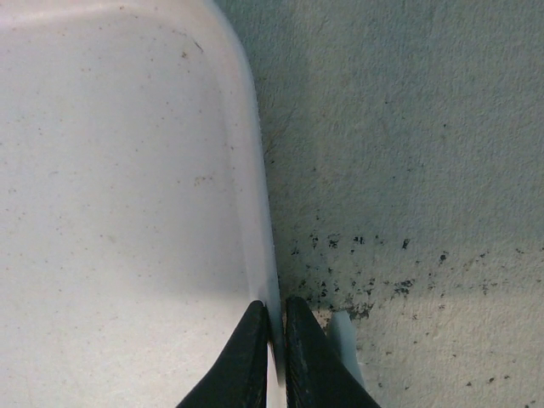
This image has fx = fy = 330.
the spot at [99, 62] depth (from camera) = 8.5cm
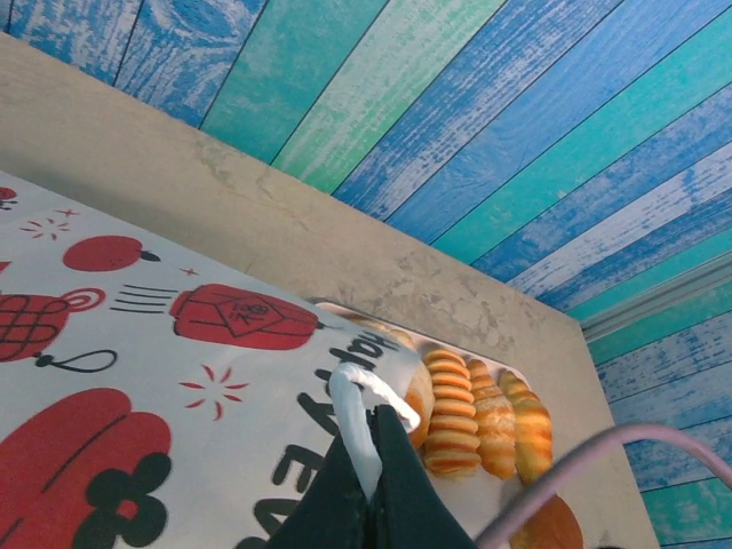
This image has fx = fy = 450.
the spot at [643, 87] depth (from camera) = 52.2cm
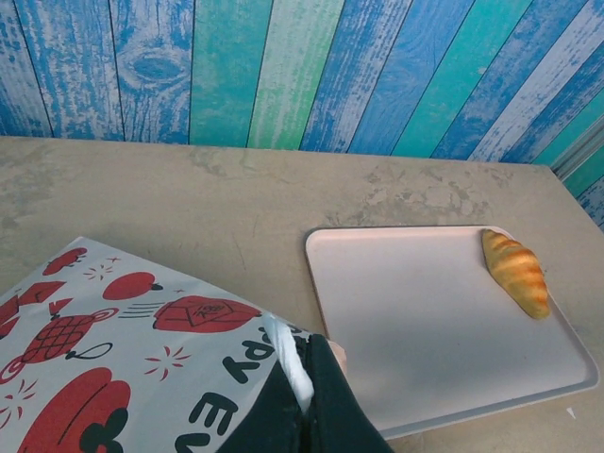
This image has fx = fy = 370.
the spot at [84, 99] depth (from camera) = 50.3cm
